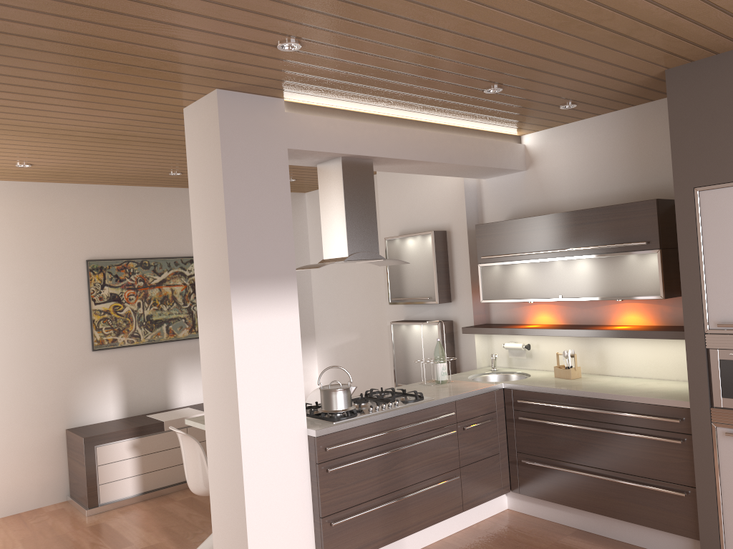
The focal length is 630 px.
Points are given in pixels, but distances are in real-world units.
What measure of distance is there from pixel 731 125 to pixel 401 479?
8.54ft

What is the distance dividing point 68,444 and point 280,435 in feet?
9.50

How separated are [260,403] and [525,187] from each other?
271 centimetres

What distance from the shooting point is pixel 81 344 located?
5491 mm

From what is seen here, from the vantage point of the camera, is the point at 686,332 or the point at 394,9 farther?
the point at 686,332

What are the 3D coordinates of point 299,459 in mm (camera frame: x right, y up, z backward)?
(-358, -990, -3396)

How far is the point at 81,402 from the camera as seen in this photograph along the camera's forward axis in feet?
18.0

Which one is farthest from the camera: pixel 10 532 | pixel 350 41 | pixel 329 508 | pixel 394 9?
pixel 10 532

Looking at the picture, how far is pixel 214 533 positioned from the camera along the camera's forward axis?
3.46 metres

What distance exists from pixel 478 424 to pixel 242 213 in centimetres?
210

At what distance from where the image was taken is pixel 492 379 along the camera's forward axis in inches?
192

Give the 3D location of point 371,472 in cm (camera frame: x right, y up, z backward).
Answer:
(3, -113, -361)

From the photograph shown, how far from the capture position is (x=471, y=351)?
202 inches

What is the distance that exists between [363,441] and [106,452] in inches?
102

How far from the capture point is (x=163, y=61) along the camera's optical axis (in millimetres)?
2760

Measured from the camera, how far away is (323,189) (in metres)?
3.93

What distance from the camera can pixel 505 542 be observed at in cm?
393

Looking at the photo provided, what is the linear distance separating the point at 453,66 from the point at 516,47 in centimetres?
33

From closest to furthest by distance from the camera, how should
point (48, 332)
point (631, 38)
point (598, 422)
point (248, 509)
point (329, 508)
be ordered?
point (631, 38) < point (248, 509) < point (329, 508) < point (598, 422) < point (48, 332)

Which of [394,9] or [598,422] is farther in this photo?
[598,422]

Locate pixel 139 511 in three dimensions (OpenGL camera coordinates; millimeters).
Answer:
(-1779, -1857, -4968)

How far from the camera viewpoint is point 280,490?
10.9 feet

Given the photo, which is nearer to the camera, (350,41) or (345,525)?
(350,41)
